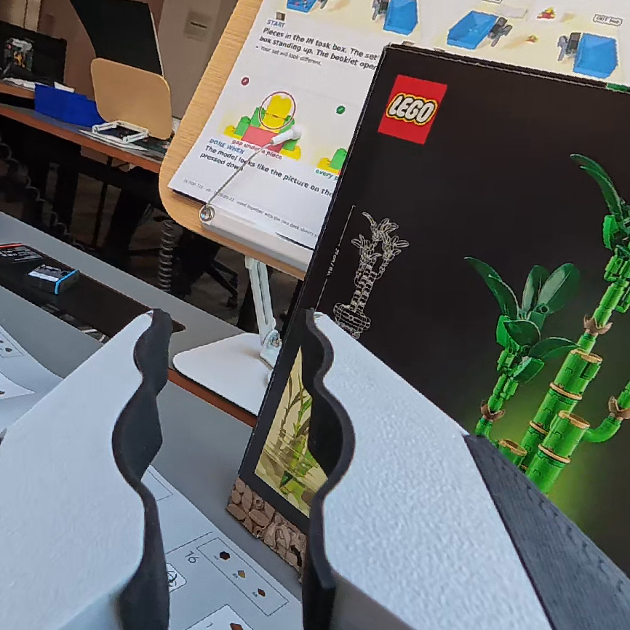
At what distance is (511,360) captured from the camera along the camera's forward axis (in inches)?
9.89

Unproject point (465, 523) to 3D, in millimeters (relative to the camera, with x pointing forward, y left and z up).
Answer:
(79, -19, -29)

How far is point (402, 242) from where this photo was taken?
277mm

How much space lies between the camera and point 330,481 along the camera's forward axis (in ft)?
0.282

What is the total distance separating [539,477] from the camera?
0.806 feet

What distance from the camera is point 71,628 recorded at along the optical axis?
0.059 metres

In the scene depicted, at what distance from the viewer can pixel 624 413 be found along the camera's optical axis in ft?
0.757

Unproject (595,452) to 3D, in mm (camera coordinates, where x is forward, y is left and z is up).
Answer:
(235, -104, -55)

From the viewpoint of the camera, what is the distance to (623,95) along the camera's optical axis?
0.232m

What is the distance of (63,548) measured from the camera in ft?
0.226

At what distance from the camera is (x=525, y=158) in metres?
0.249
